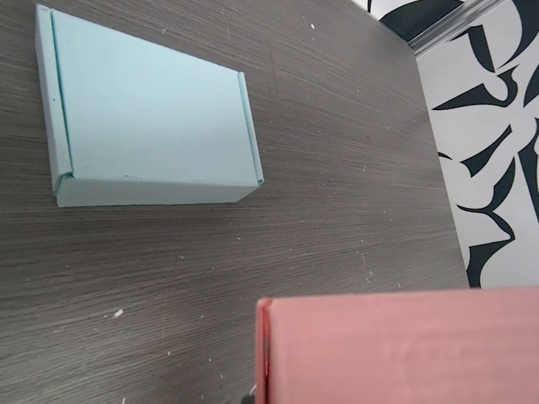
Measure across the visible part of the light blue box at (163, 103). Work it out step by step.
Actual size: about 15.7 cm
Opposite edges: (43, 106), (248, 101)
Size in pixels = sqrt((248 - 43)^2 + (106 - 101)^2) = 205 px
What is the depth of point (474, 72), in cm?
69.1
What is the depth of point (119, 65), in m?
0.208
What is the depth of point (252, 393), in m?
0.271
